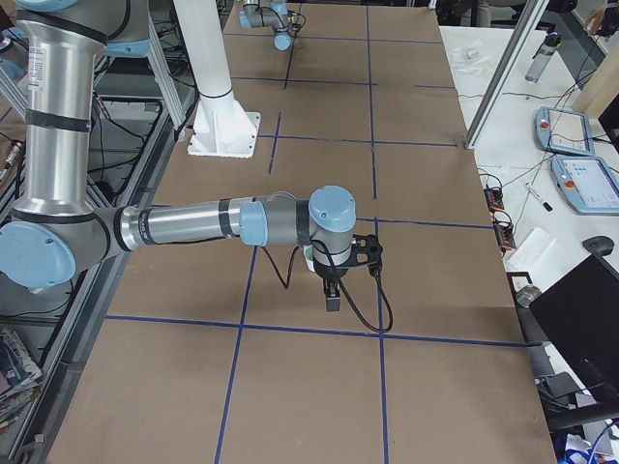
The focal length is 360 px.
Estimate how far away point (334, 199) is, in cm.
57.5
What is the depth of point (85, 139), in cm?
59.4
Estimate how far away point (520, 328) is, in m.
1.02
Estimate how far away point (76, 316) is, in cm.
180.9
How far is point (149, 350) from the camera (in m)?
0.98
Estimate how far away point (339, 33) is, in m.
1.96
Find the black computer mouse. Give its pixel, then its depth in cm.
(600, 244), 127.2 cm
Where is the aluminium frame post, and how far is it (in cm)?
(529, 17), 102.2 cm
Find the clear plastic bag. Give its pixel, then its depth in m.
(471, 60), 1.948 m
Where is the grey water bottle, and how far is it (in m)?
(539, 64), 1.802 m
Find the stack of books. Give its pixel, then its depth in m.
(20, 376), 1.519 m
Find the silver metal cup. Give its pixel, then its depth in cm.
(525, 295), 108.4 cm
